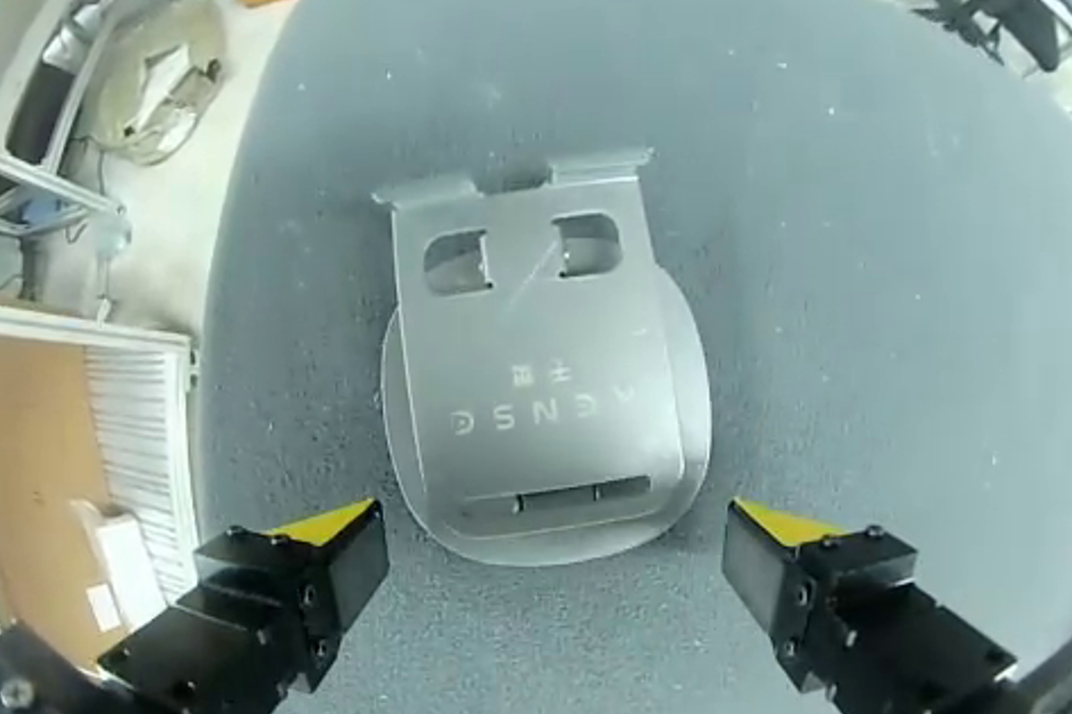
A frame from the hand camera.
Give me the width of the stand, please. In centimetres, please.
9 cm
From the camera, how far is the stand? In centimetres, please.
10 cm
